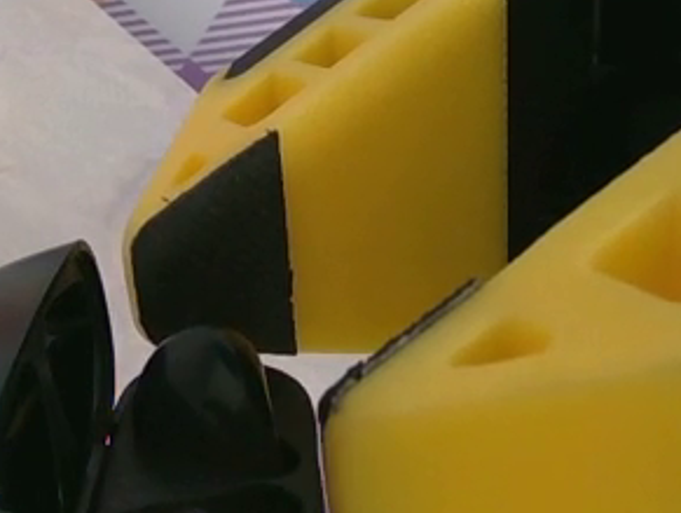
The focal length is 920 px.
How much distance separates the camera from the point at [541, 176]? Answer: Maybe 13.6 cm.
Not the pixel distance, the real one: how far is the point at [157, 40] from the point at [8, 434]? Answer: Somewhere around 71.8 cm.
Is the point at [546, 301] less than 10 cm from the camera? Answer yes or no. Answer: Yes
